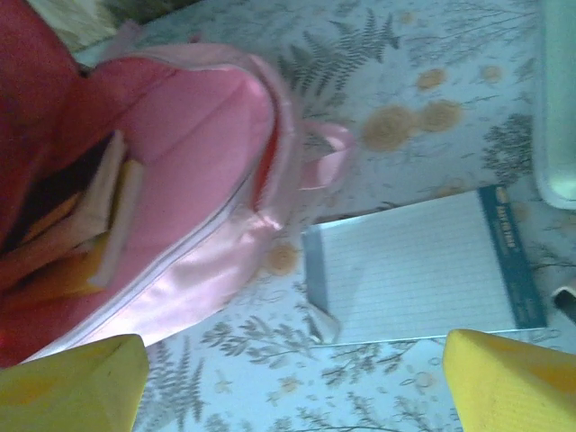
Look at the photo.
Q: Please report the offset of the teal binding strip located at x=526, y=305 from the fingertips as a signed x, y, z triple in cm along the camera axes x right, y up, z backward.
A: 14.2, -1.9, -11.8
